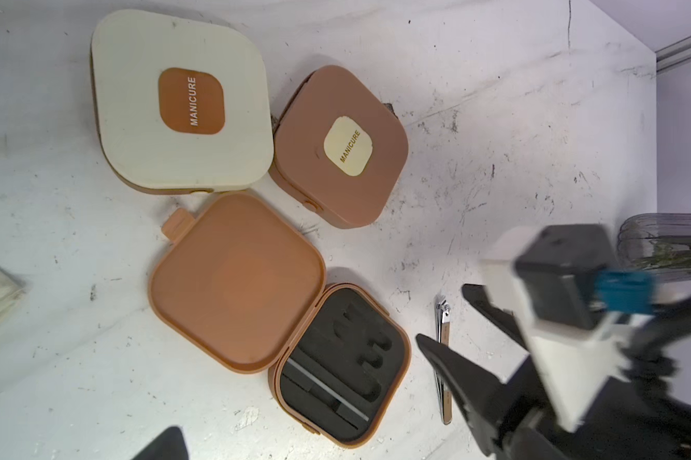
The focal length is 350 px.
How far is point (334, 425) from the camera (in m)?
0.288
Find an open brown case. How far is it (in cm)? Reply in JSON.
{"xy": [278, 321], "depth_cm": 27.2}
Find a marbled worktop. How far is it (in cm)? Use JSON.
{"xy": [25, 159], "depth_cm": 21.2}
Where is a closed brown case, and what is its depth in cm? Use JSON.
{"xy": [341, 145], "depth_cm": 28.9}
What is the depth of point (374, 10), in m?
0.344
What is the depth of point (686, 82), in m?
0.639
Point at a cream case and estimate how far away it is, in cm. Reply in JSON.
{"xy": [182, 103], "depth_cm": 23.1}
